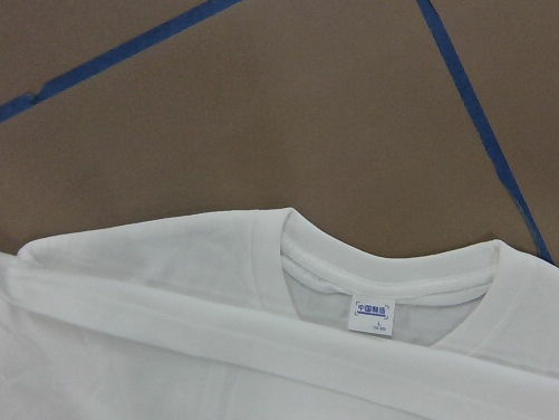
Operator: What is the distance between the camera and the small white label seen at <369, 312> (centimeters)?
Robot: ~35.6 centimeters
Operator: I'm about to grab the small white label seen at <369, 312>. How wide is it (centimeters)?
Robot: ~3.1 centimeters
